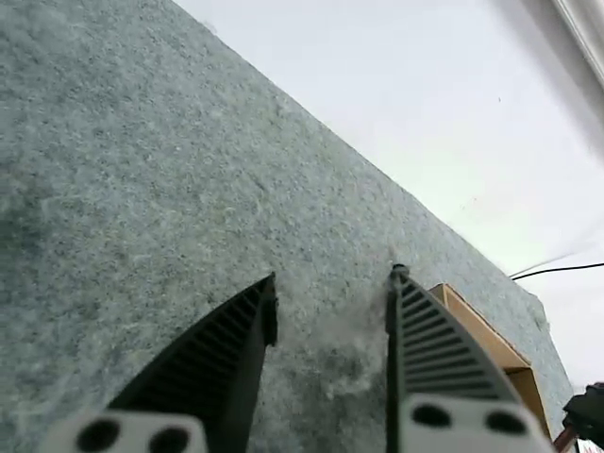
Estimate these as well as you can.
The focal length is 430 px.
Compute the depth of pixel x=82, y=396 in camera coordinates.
16.7 cm
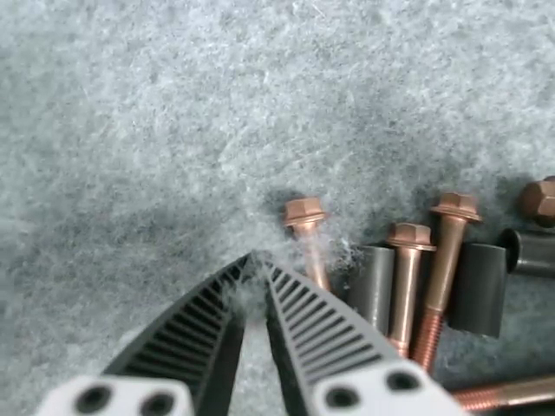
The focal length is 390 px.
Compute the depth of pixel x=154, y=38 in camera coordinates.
17.4 cm
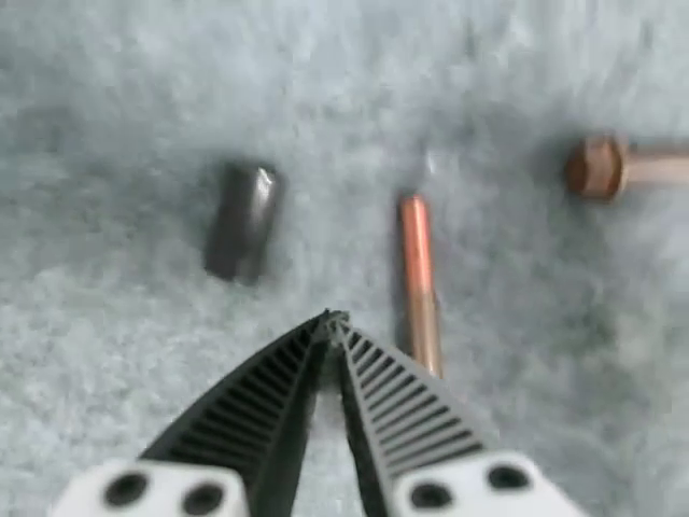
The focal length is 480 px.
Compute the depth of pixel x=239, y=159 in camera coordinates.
14.6 cm
